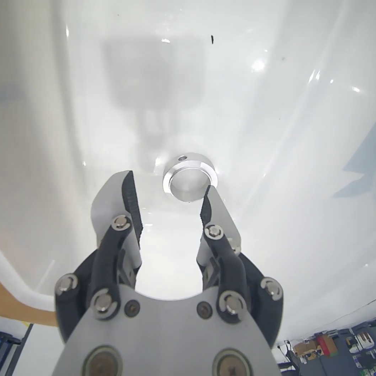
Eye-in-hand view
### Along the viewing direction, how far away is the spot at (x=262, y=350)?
5.2 centimeters

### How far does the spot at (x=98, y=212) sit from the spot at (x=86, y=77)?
9.5 centimeters

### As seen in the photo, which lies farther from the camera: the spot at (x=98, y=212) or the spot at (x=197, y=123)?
the spot at (x=197, y=123)

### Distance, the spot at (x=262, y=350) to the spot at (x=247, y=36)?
15.8 centimeters

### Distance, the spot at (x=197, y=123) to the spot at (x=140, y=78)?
5.2 centimeters

